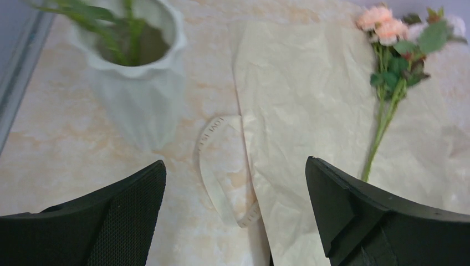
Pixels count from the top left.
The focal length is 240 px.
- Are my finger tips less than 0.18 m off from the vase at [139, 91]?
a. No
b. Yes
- b
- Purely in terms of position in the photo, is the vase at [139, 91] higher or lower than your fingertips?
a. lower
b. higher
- b
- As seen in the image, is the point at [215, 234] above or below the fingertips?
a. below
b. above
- a
